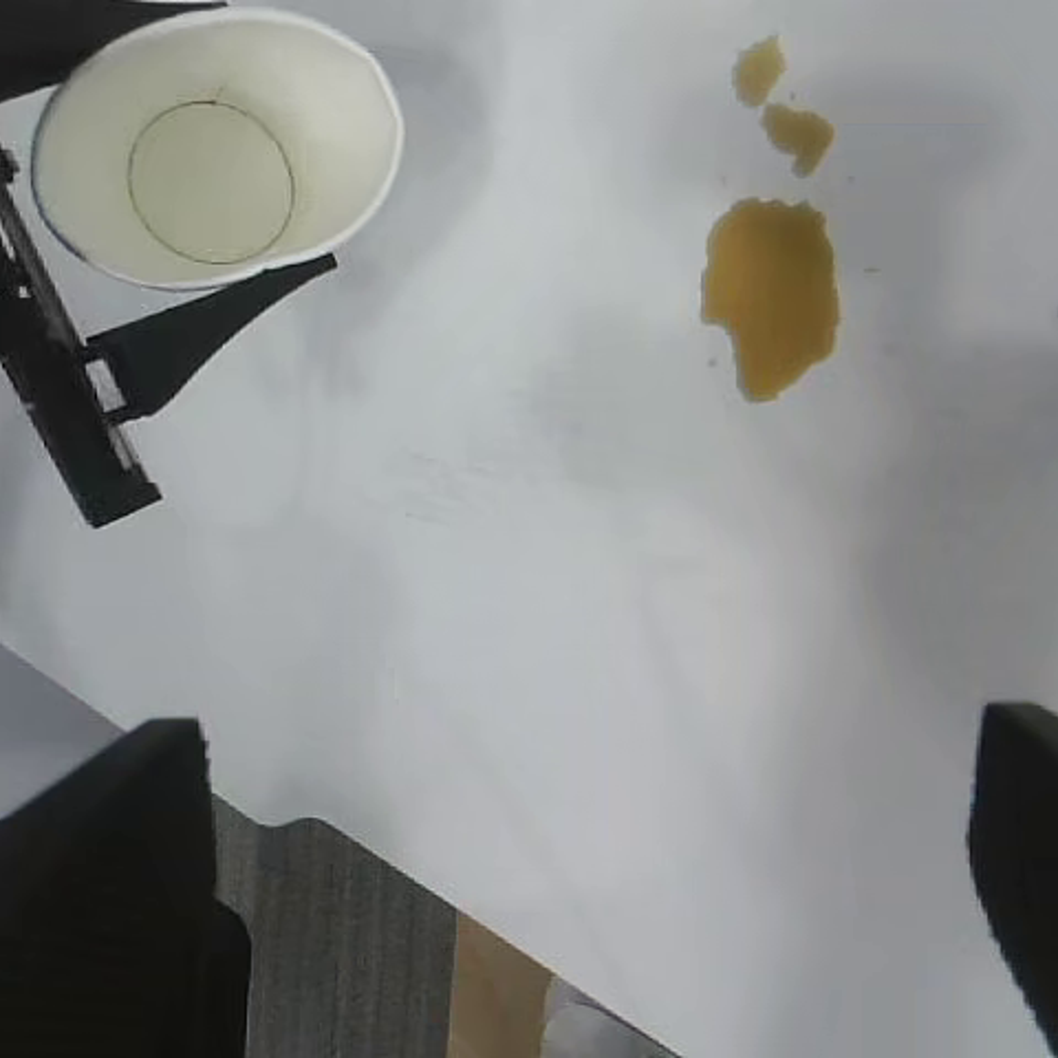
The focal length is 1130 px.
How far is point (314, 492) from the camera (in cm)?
51.1
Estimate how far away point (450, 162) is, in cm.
45.0
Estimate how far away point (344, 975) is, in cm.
170.4
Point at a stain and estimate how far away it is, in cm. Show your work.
Location: (768, 285)
Edges: (770, 201), (770, 400)
Span in the image = 400 - 201 = 199 px
True span ≈ 6.2 cm
Distance from the camera = focal length × true span / span in the image = 1130 × 6.2 / 199 = 35.2 cm
